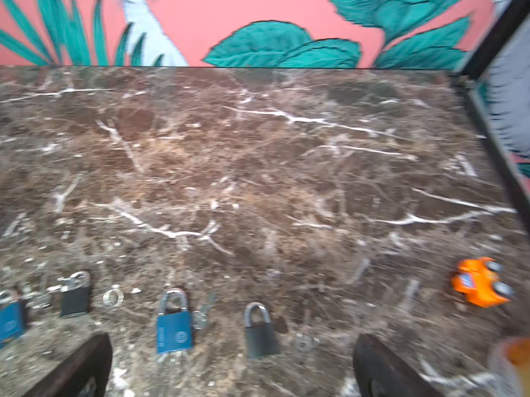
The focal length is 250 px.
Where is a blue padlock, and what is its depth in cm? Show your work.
Pixel: (173, 329)
Endpoints: (156, 321), (191, 319)
Span in the image = √((191 - 156)² + (321 - 319)²) = 35 px
Physical span ≈ 3.7 cm
Distance from the camera = focal length × physical span / span in the image = 250 × 3.7 / 35 = 26.4 cm
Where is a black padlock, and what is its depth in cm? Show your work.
Pixel: (260, 341)
Endpoints: (245, 332), (272, 326)
Span in the image = √((272 - 245)² + (332 - 326)²) = 28 px
Physical span ≈ 2.9 cm
Distance from the camera = focal length × physical span / span in the image = 250 × 2.9 / 28 = 25.9 cm
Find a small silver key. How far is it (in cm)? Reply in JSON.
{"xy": [200, 314], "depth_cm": 28.0}
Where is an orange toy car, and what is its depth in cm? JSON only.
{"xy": [477, 282], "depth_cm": 25.4}
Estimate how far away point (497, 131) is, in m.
0.439
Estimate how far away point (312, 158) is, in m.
0.383
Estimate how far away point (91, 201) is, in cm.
37.1
